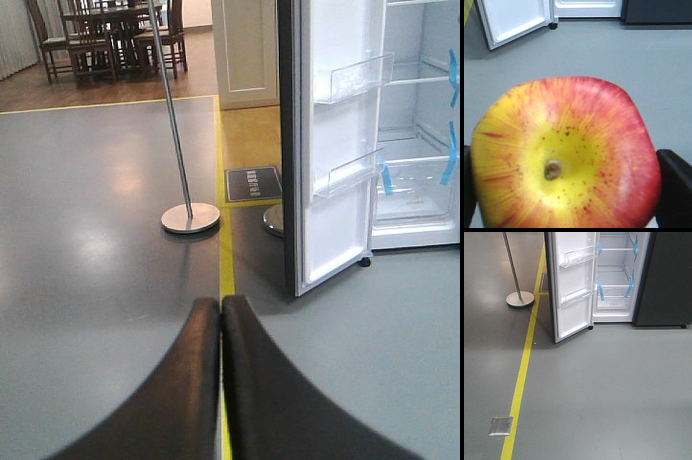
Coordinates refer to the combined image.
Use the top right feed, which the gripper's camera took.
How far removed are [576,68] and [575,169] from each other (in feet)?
4.84

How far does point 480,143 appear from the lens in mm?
107

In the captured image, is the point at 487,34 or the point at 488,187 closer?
the point at 488,187

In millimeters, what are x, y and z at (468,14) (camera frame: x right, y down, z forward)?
(-629, -568, 1820)

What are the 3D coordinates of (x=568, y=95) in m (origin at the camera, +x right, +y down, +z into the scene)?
(-0.003, -0.006, 0.108)

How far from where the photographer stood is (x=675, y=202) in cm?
10.5

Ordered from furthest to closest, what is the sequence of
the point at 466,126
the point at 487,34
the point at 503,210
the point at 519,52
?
1. the point at 519,52
2. the point at 487,34
3. the point at 466,126
4. the point at 503,210

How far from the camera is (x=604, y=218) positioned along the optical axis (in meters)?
0.10

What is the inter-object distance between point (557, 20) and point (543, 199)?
5.652ft

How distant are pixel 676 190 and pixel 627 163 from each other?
0.02 metres

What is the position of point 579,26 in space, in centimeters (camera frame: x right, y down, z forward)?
(0.9, -47.6, 174.7)

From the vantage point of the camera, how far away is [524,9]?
1.53 metres

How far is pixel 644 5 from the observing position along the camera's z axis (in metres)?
1.62

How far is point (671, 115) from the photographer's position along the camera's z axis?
139.1 centimetres

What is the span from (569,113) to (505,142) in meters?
0.02

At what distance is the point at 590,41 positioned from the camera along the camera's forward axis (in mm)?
1674

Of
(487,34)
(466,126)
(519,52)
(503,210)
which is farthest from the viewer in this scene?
(519,52)

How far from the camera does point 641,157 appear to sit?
0.11 metres

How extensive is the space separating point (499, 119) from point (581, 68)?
4.829 ft

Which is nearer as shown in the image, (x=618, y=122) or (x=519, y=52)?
(x=618, y=122)

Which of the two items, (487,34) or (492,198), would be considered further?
(487,34)

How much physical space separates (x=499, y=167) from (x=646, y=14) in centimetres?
169.9

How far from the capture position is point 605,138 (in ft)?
0.34
